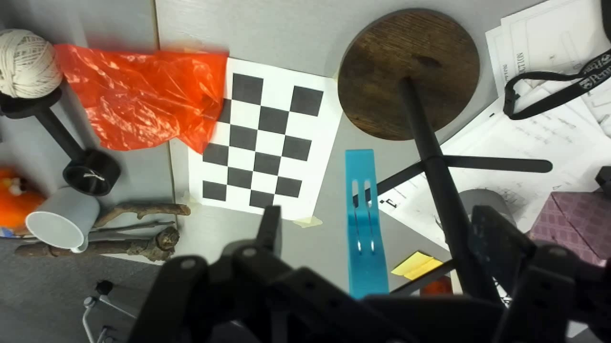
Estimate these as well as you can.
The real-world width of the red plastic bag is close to eighteen centimetres.
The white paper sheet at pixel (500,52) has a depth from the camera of forty-one centimetres.
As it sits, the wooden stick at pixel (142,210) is three centimetres tall.
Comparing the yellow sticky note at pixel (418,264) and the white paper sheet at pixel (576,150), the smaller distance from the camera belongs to the white paper sheet.
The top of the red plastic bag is four centimetres above the table.
